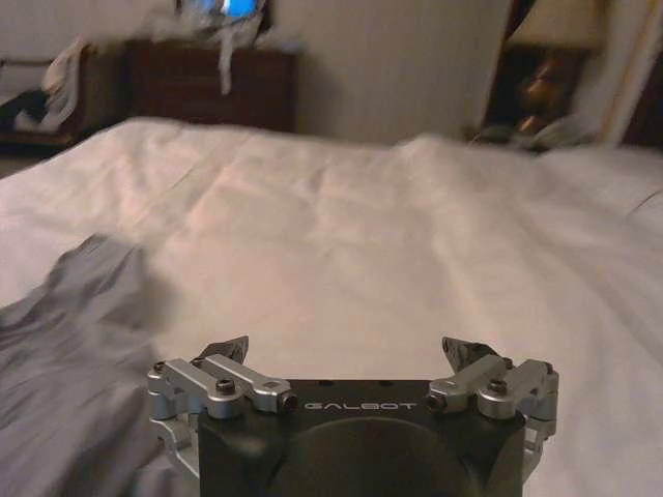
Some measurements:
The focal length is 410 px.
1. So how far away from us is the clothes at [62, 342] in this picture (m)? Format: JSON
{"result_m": 0.488}
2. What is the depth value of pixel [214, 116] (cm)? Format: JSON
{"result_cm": 295.9}
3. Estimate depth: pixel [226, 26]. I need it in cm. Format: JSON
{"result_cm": 275.8}
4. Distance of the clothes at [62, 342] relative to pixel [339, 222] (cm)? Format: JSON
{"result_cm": 56.6}
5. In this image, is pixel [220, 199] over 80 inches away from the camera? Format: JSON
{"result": false}
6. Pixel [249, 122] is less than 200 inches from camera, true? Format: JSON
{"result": true}
